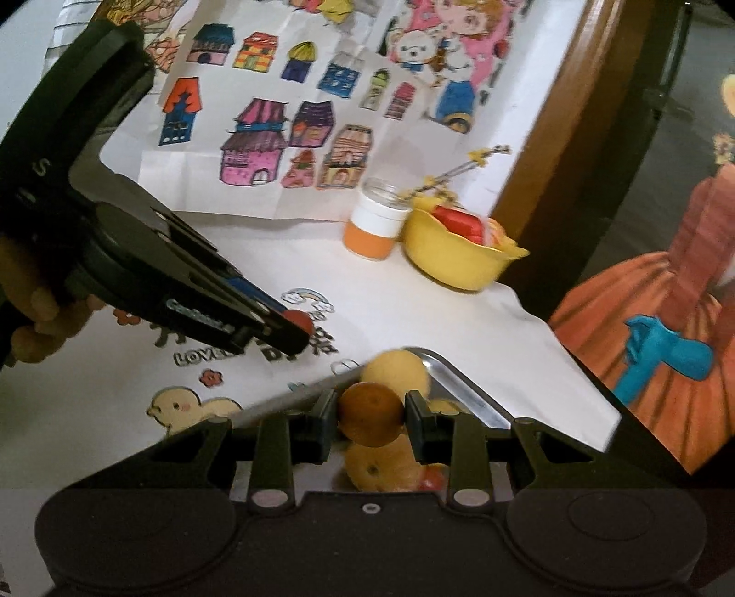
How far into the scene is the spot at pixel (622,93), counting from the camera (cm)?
48.5 cm or so.
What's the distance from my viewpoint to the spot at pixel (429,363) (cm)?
About 34.9 cm from the camera.
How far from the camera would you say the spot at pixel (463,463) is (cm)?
6.8 cm.
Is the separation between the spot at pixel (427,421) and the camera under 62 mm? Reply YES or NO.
NO
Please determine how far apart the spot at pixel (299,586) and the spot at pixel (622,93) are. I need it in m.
0.901 m or so.
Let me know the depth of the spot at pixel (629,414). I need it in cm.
Roughly 62.8 cm.
